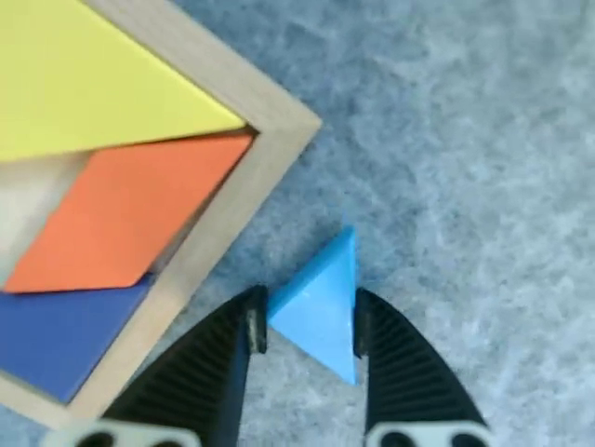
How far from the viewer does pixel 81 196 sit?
97 mm

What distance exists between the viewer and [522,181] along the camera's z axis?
10.5 cm

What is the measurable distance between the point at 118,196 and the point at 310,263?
4.9cm

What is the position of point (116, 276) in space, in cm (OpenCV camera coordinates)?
(-4.8, 1.3, 10.5)

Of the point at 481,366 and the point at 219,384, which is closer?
the point at 219,384

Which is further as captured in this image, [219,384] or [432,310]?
[432,310]

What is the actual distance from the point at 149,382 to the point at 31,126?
0.060m

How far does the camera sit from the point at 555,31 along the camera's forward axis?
9.3 centimetres

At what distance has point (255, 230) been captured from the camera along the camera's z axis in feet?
0.360

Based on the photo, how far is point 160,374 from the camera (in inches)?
3.46

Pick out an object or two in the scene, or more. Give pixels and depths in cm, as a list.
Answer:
- small light blue triangle (320, 303): 10.6 cm

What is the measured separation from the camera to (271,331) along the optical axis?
12.1cm

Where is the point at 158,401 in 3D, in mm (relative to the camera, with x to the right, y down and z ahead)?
(-29, 34, 81)

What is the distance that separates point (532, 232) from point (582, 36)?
0.155ft

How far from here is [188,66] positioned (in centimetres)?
8.7

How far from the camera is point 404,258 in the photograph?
11.3 cm

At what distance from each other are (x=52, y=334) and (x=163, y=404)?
5.2cm
